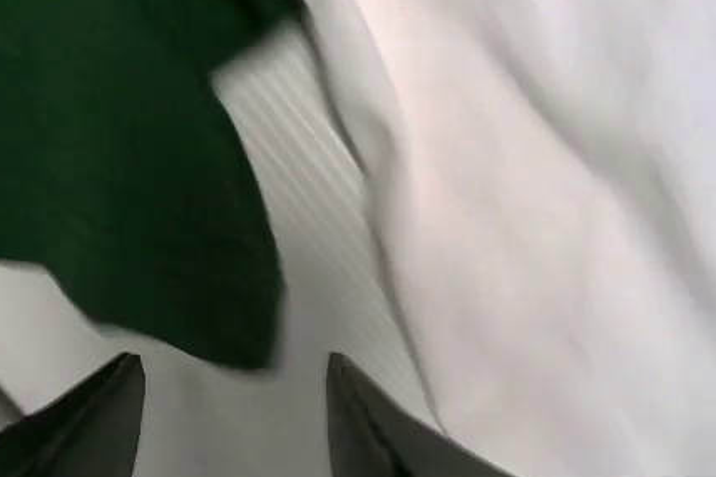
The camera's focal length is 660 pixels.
Prompt: State the distance between the gripper fingertips and the green cloth at pixel <54, 24>.
Response: 0.114m.

Prompt: What's the horizontal offset of the white cloth at pixel <559, 62> from the tool tip in this view?
Response: Right by 0.080m.

Prompt: Still short of the white cloth at pixel <559, 62> after the jaws advance 0.1m straight ahead? (yes/no)
Response: No.

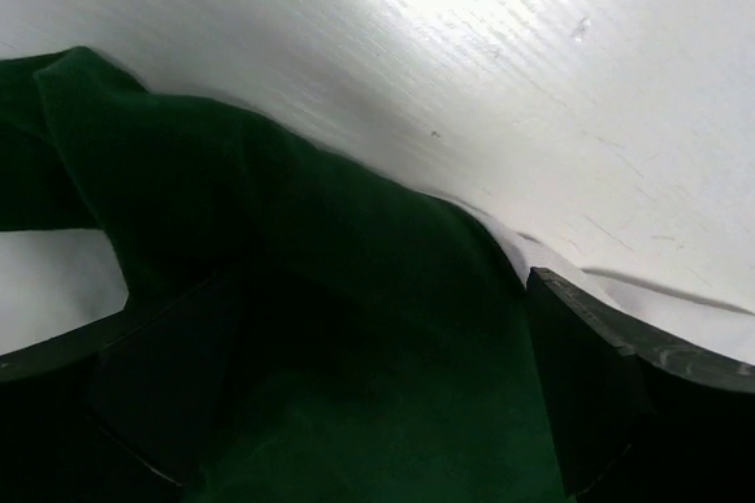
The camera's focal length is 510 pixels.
Prompt: State the distance between the gripper fingertips and the green cloth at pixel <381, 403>.
Response: 0.046m.

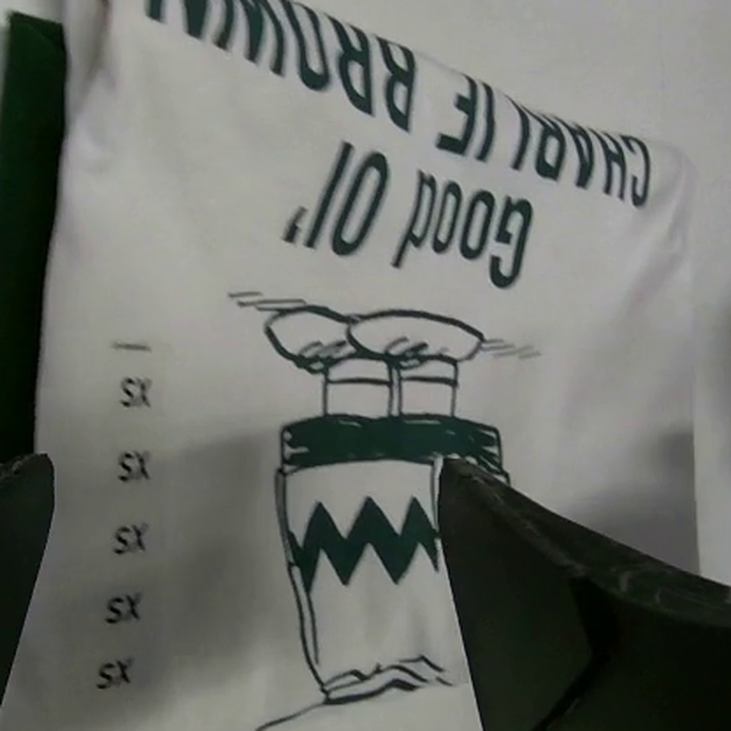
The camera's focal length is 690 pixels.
Prompt: State the distance between the gripper fingertips and the green cloth at pixel <30, 108>.
Response: 0.104m.

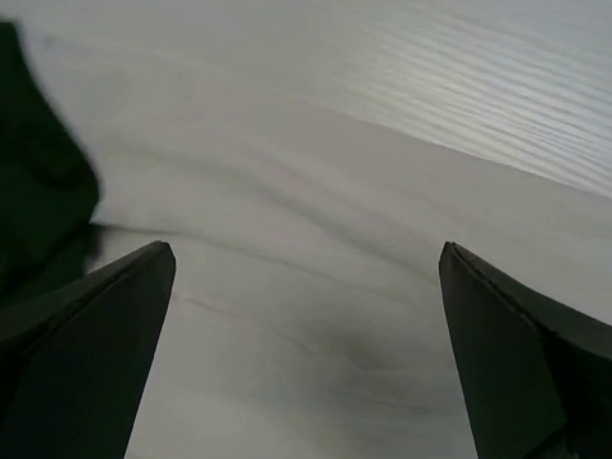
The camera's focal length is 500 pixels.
Prompt: State the distance between the gripper fingertips and the green cloth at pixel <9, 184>.
Response: 0.260m.

